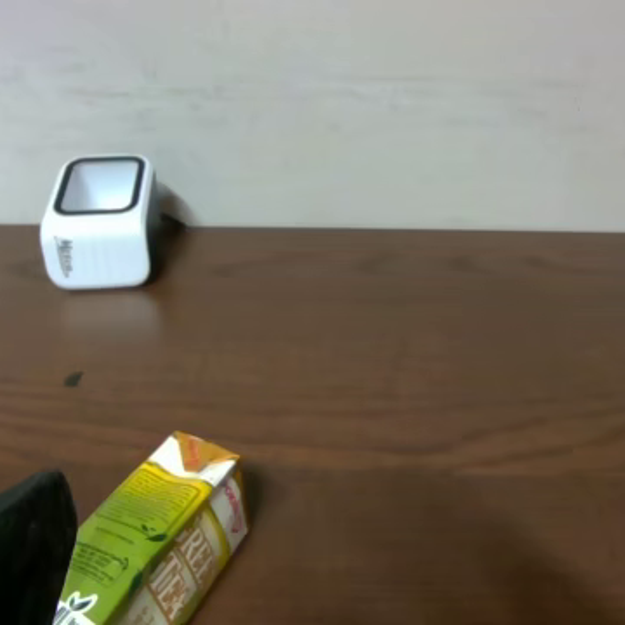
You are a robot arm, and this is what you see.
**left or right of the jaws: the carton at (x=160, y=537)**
Left

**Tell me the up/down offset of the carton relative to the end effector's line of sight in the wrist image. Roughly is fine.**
Down 95 millimetres

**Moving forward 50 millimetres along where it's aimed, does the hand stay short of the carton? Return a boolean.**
True

